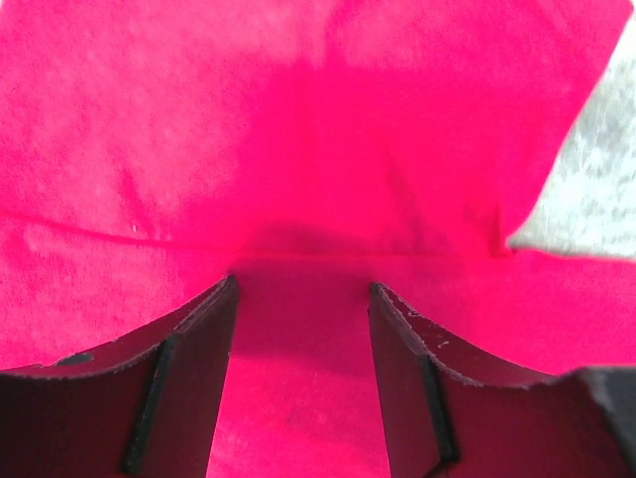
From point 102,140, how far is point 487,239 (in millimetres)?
148

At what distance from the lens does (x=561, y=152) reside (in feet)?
0.49

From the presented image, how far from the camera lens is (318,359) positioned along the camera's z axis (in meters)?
0.16

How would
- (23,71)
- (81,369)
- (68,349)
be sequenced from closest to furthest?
(81,369), (23,71), (68,349)

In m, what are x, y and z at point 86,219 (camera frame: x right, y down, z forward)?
(-0.086, -0.007, 0.146)

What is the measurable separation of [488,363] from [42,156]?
0.512ft

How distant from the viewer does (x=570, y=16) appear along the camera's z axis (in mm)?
138

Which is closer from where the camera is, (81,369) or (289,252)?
(81,369)

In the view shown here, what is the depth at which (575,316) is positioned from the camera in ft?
0.53

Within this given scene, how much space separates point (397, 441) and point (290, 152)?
99 millimetres

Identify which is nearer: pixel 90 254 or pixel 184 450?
pixel 184 450

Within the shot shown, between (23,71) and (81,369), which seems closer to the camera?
(81,369)

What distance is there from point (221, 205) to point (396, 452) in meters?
0.10

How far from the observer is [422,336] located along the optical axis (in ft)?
0.30

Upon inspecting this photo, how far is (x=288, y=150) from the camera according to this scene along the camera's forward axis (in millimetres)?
144

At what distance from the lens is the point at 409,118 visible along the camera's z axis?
14.3 centimetres

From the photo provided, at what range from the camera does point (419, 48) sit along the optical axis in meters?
0.14

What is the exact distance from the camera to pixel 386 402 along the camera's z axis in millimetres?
113

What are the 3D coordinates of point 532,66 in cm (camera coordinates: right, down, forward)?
(7.7, -6.2, 14.1)

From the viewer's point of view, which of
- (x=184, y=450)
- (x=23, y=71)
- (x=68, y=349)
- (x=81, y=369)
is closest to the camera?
(x=81, y=369)

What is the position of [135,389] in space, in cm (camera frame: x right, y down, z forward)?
(-3.2, 2.7, 6.9)

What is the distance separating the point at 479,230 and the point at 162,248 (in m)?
0.12

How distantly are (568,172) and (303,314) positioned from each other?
4.56 inches
